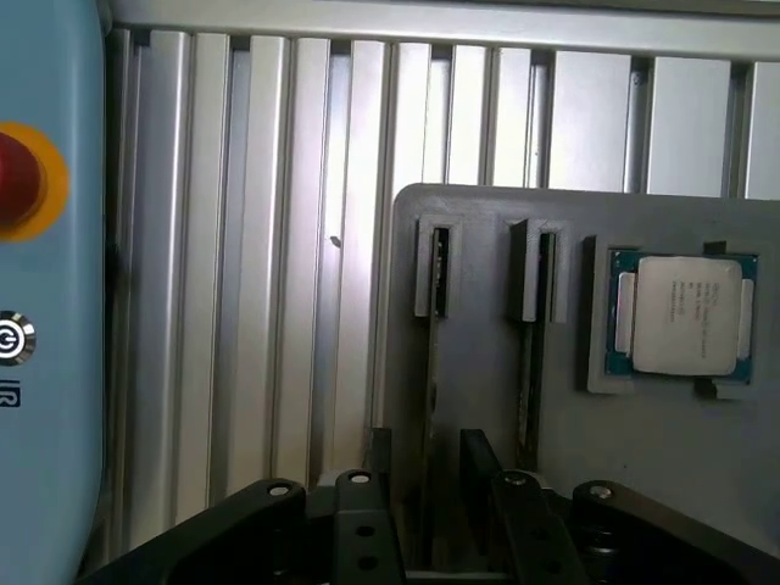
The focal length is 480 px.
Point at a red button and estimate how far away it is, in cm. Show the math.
Position in the image: (20, 176)
Opposite edges: (20, 143), (20, 222)
Apparent span = 222 - 143 = 79 px
True span ~ 2.3 cm
Depth = focal length * true span / apparent span = 480 * 2.3 / 79 = 14.0 cm
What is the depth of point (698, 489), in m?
0.184
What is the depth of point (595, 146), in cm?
19.0
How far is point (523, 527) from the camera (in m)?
0.086
